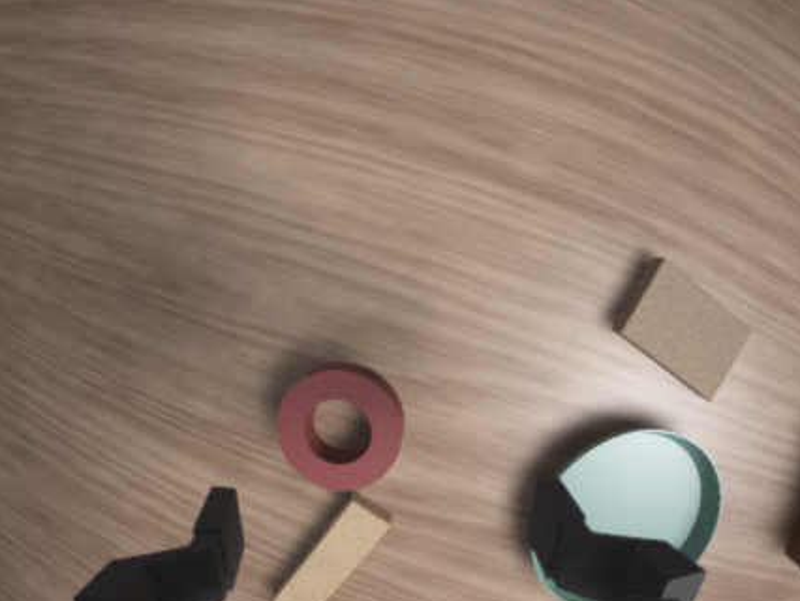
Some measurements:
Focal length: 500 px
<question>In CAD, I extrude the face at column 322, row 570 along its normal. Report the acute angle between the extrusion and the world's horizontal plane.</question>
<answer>90°</answer>
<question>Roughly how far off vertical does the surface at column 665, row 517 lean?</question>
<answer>90°</answer>
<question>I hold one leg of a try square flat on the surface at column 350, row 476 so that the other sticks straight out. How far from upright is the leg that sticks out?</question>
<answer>0°</answer>
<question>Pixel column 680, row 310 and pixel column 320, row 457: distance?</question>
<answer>185 millimeters</answer>
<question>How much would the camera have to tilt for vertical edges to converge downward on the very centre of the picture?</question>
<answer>6°</answer>
